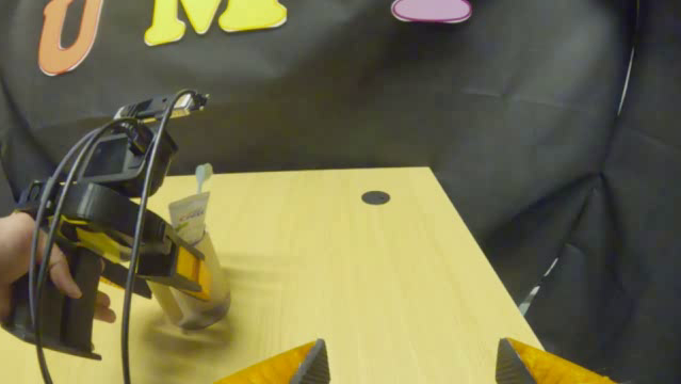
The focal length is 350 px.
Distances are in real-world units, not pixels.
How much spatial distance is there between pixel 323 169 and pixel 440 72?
34.6 centimetres

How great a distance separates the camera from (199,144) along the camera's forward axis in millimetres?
739

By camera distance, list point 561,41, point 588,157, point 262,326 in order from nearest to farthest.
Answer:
point 262,326
point 561,41
point 588,157

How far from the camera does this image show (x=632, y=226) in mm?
519

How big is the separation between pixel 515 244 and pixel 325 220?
1.781ft

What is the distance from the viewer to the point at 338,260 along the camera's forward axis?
0.47 metres

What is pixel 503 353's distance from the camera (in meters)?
0.12

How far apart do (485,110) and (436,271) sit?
1.400 ft

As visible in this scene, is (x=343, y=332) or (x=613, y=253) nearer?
(x=343, y=332)

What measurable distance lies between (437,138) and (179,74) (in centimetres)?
60.3

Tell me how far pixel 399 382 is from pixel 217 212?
457 millimetres

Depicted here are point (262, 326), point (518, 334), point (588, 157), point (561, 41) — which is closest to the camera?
point (518, 334)

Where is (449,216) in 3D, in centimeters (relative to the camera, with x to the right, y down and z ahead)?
(18.4, 4.7, 55.8)

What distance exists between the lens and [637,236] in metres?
0.50

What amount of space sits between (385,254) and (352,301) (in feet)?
0.35

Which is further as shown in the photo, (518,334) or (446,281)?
(446,281)

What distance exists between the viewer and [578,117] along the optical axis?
593 mm

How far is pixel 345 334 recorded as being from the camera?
34.5 cm

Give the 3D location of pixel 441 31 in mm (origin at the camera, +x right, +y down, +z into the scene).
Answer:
(182, -363, 586)

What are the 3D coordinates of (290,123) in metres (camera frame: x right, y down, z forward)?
(-0.111, -0.164, 0.712)

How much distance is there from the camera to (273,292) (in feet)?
1.36

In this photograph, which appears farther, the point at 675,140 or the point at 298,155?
the point at 298,155

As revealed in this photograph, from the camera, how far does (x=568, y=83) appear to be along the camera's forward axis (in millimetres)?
567
